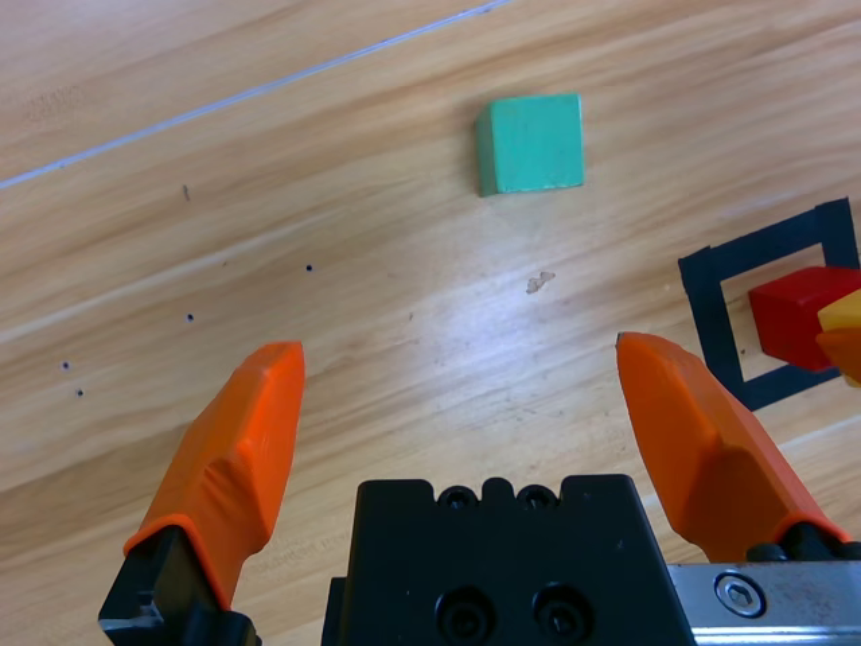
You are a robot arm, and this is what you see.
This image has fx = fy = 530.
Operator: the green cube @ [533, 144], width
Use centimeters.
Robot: 5.0cm
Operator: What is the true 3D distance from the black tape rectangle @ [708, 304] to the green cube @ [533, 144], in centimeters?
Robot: 14.5cm
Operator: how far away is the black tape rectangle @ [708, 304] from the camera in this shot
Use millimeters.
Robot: 296mm
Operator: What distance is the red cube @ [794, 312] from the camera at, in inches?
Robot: 10.5in
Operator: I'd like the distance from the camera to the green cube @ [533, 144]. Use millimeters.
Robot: 233mm
